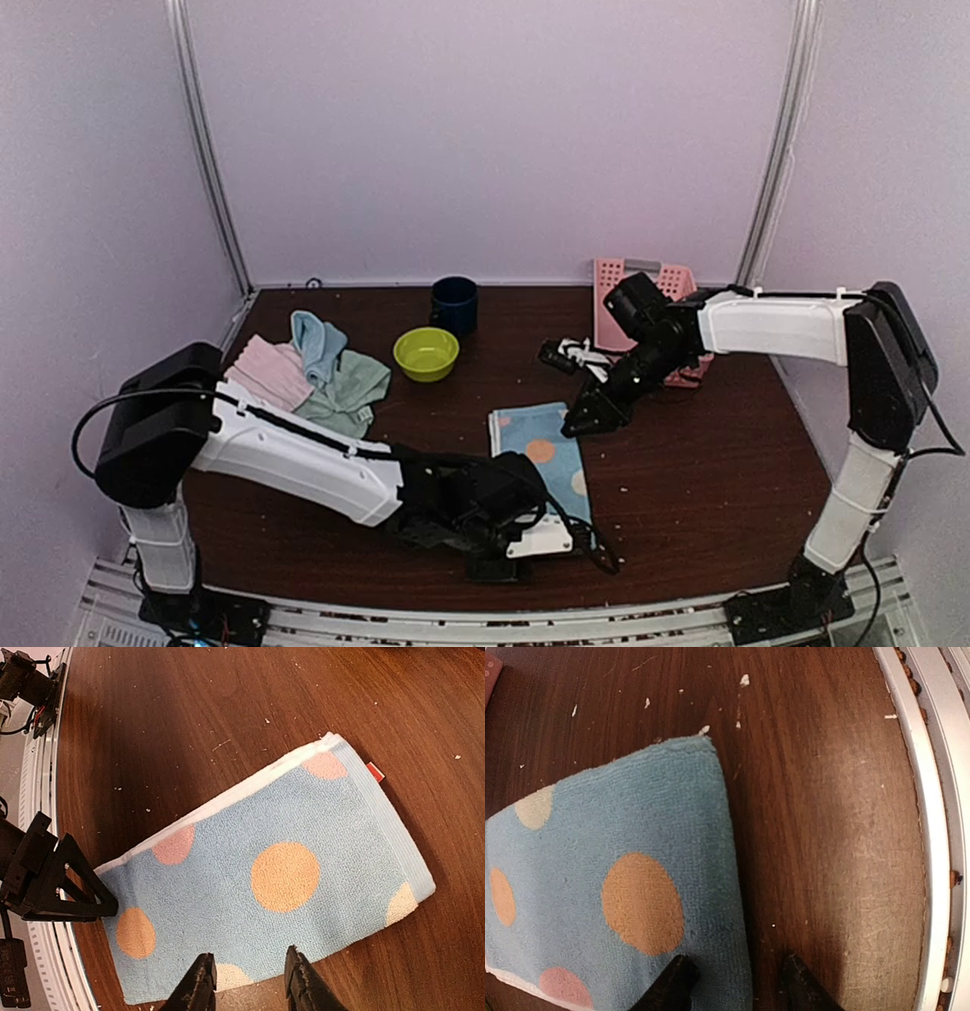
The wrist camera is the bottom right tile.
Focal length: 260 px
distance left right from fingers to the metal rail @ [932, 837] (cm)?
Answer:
right: 8.0
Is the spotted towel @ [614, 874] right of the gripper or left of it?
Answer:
left
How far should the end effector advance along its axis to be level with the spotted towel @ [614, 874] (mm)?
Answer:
22
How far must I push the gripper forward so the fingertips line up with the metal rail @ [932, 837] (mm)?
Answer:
13
